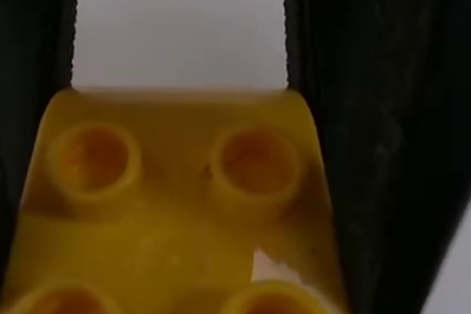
Work out how far the yellow block at x=117, y=261 is from the camera's viewpoint. A rough figure will do. Don't use digits. Answer: Six centimetres
Which way should you move, and how far in each direction, so you point directly at the yellow block at x=117, y=261? A rough figure will do. Don't use digits. Answer: Left one centimetre / up three centimetres
